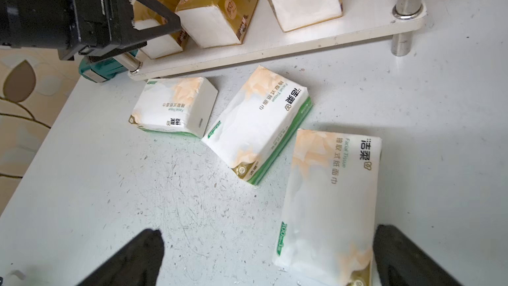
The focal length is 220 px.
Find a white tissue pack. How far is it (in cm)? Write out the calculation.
Location: (323, 248)
Opposite edges: (282, 210), (374, 219)
Span in the image = √((374 − 282)² + (219 − 210)²) = 92 px
Actual span ≈ 8.5 cm
Distance = focal length × actual span ÷ span in the image = 220 × 8.5 ÷ 92 = 20.3 cm
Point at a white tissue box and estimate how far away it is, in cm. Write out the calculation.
Location: (250, 133)
Opposite edges: (227, 164), (288, 79)
Span in the image = √((288 − 227)² + (164 − 79)²) = 105 px
Actual span ≈ 13.1 cm
Distance = focal length × actual span ÷ span in the image = 220 × 13.1 ÷ 105 = 27.4 cm
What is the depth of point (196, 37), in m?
0.351
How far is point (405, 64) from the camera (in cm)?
30.7
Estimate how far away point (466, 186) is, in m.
0.227
